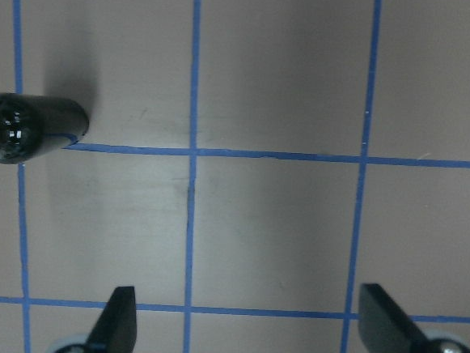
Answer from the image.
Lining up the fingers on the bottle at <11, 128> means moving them 20.6 cm to the left and 6.7 cm up.
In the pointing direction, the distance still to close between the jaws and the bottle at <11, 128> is 20.2 cm.
